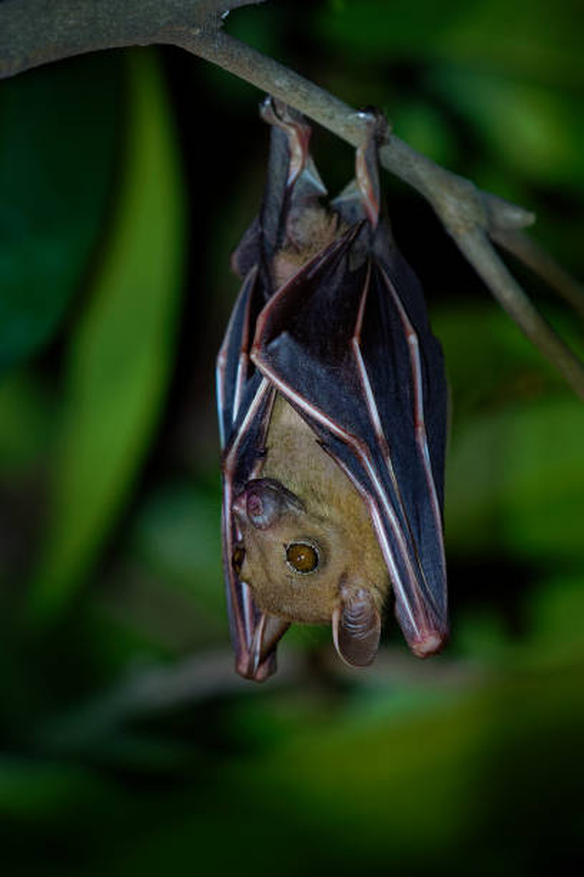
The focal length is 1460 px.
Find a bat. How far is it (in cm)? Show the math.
Position in the image: (328, 420)
Edges: (294, 111), (345, 661)
Size in the image = √((345 - 294)² + (661 - 111)²) = 552 px
Real size ≈ 10.3 cm
Depth = focal length · real size / size in the image = 1460 · 10.3 / 552 = 27.2 cm
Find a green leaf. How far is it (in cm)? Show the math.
Position in the image: (120, 347)
Edges: (52, 614), (151, 55)
Size in the image = √((151 - 52)² + (614 - 55)²) = 568 px
Real size ≈ 13.6 cm
Depth = focal length · real size / size in the image = 1460 · 13.6 / 568 = 35.0 cm
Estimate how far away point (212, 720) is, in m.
0.411
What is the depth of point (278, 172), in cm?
27.3
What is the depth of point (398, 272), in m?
0.272
